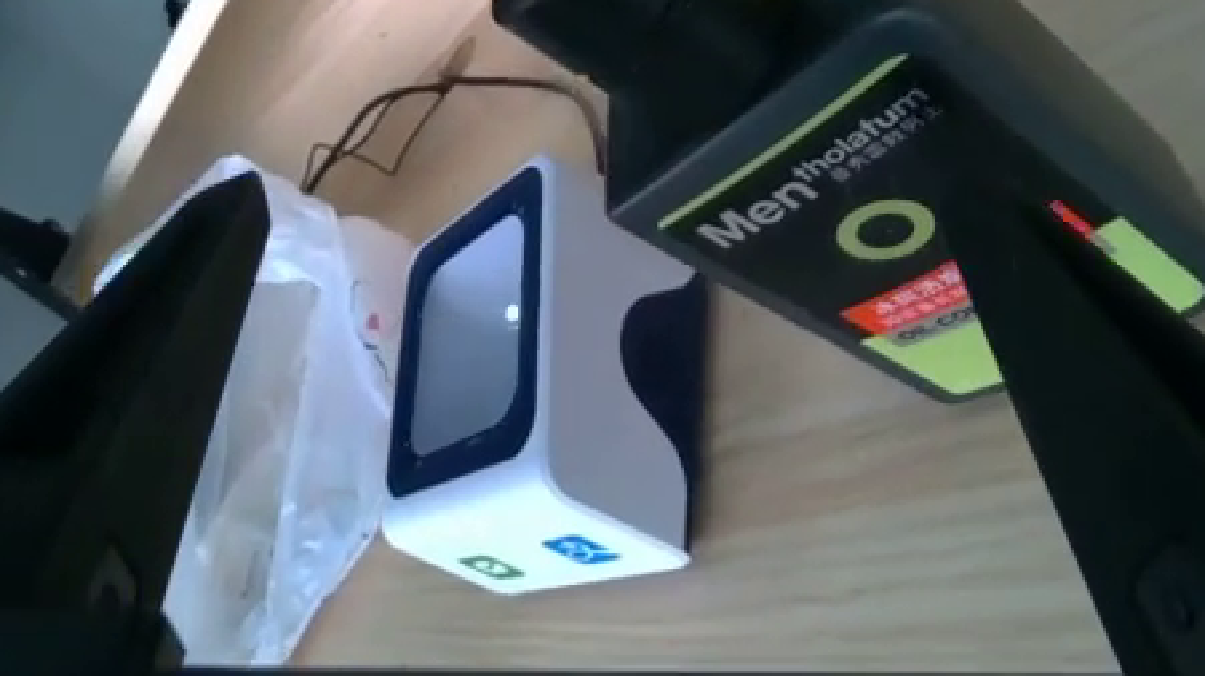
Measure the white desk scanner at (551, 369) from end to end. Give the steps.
Real span ≈ 13.0 cm
Edge pixels: (530, 589), (571, 169)
Span in pixels = √((571 − 530)² + (589 − 169)²) = 422 px
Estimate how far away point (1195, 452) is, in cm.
7.3
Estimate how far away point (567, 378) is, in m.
0.229
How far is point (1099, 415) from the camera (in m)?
0.085
